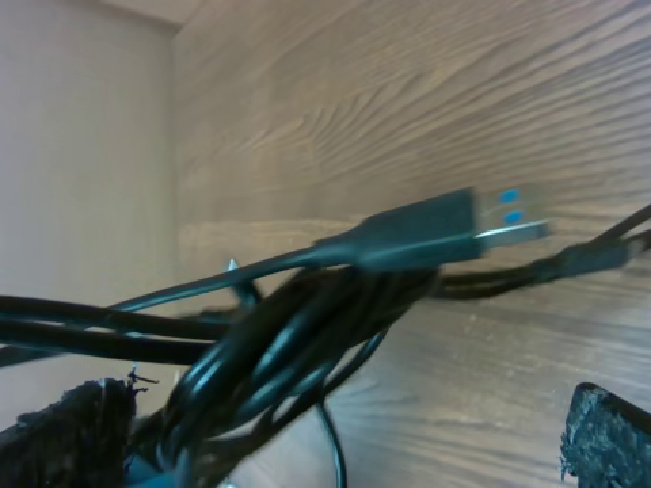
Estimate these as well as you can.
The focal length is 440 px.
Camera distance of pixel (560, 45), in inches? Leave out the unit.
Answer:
10.8
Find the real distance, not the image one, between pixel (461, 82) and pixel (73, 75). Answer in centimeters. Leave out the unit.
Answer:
75.3
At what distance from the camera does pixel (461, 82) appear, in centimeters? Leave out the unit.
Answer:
33.8
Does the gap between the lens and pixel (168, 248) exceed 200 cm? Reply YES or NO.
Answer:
NO
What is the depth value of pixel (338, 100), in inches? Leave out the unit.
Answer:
18.4
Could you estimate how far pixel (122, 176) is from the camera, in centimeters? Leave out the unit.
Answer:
86.7
